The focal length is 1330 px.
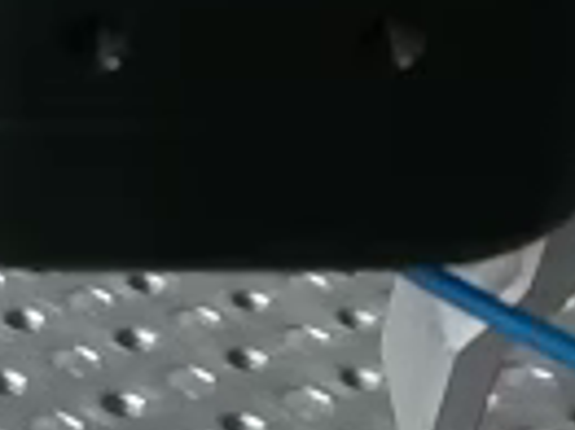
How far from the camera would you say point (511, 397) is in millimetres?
241

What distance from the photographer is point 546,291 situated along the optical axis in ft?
0.526

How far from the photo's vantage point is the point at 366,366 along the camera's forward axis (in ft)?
0.790

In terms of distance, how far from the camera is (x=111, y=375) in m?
0.222

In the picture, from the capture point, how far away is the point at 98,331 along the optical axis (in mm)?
233

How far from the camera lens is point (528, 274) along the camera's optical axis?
15.9 centimetres

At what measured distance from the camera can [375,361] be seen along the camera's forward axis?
0.796 feet

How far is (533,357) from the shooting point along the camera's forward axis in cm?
25.5

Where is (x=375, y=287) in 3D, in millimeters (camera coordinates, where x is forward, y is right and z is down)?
(266, 17, 14)

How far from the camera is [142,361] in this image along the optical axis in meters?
0.227

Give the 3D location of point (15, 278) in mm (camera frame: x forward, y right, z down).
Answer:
(242, -50, 11)
